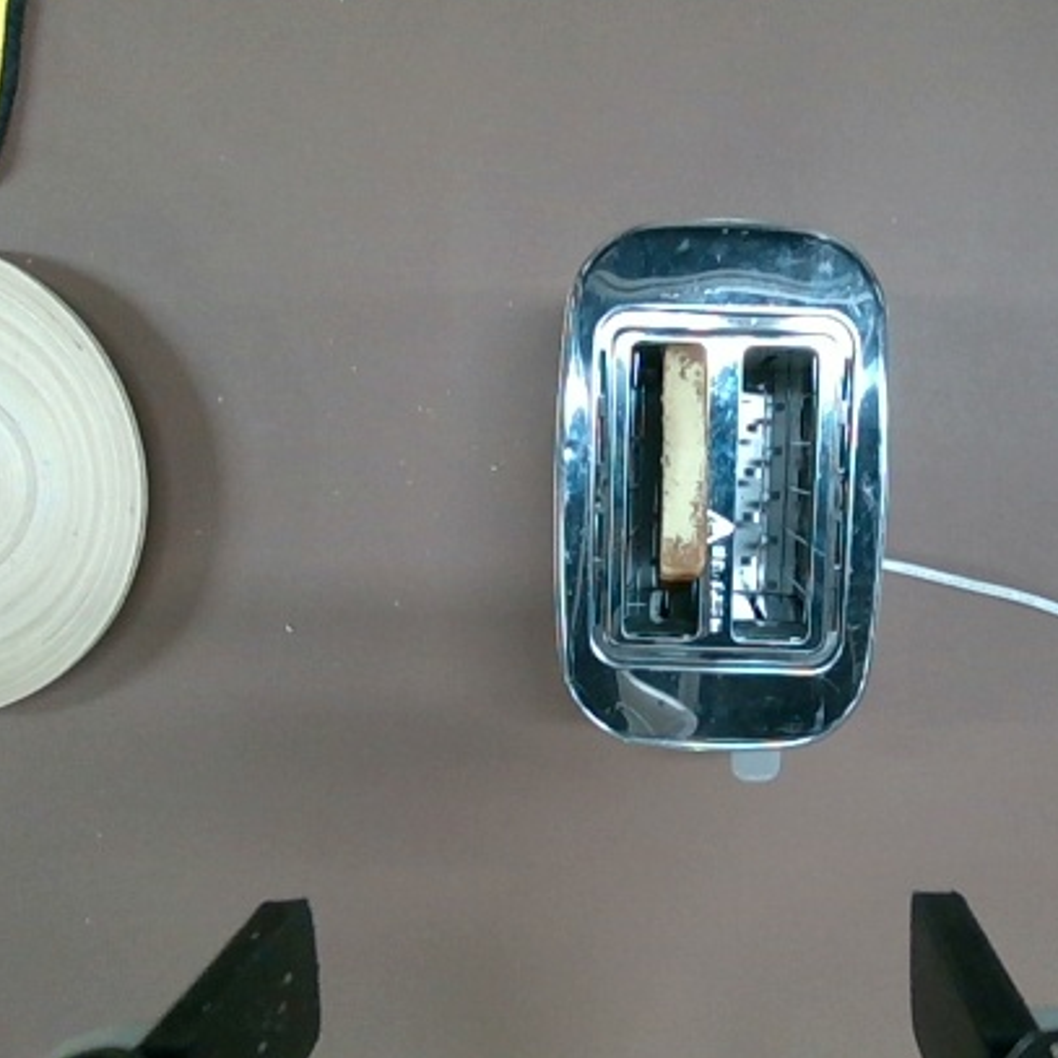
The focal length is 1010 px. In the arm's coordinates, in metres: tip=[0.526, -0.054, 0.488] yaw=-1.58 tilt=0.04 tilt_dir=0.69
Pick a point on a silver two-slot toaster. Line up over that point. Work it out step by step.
Silver two-slot toaster: pixel (718, 445)
Where the gripper would land: (672, 605)
Offset right in the picture ≈ 0.024 m
Offset up in the picture ≈ 0.080 m
Picture right, in the arm's axes = (cos(yaw), sin(yaw)) = (cos(-1.58), sin(-1.58)) = (-0.009, -1.000)
Picture up, in the arm's axes = (-sin(yaw), cos(yaw)) = (1.000, -0.009)
Move = offset right * picture right + offset up * picture up = 0.024 * (-0.009, -1.000) + 0.080 * (1.000, -0.009) = (0.080, -0.025) m
New position = tip + move = (0.526, -0.054) + (0.080, -0.025) = (0.606, -0.079) m
Length of the move = sqrt(0.080^2 + (-0.025)^2) = 0.084 m
Already lined up (within 0.02 m)? 0.084 >= 0.02, so no
